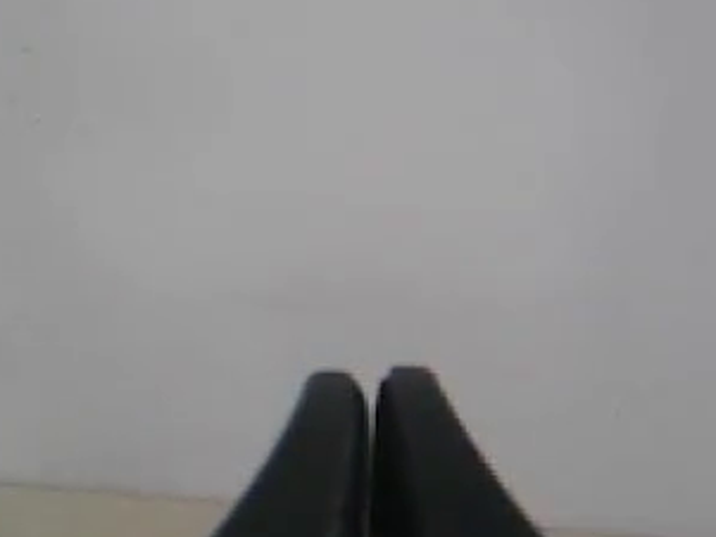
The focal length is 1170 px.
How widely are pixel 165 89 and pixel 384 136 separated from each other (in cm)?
13.7

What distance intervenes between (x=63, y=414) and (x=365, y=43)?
0.345 meters

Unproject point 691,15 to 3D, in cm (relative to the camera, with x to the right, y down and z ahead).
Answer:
(17.8, -13.5, 61.3)

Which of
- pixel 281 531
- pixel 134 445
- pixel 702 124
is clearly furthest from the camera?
pixel 134 445

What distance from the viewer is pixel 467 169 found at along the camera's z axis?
2.227 ft

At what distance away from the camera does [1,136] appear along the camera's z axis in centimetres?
74.1

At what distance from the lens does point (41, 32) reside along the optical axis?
0.704 metres

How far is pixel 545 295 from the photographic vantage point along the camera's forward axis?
2.302ft

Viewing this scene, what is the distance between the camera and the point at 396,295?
0.725 m

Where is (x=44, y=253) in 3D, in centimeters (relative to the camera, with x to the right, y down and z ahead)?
(-20.4, -1.1, 77.1)

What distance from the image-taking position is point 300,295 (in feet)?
2.429

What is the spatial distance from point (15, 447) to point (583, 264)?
1.381 ft

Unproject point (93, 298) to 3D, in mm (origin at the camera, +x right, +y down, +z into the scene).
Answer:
(-172, 19, 776)

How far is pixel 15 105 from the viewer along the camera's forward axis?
72.9 centimetres

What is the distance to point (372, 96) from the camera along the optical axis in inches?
26.48

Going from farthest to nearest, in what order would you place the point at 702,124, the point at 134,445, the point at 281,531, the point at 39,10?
the point at 134,445
the point at 39,10
the point at 702,124
the point at 281,531

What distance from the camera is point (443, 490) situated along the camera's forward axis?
0.306ft

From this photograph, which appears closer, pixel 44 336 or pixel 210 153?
pixel 210 153

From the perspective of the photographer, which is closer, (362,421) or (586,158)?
(362,421)

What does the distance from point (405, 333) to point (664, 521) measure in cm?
19.9

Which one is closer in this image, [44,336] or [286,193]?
[286,193]

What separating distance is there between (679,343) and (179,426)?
1.089 feet

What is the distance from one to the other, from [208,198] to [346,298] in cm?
10.6
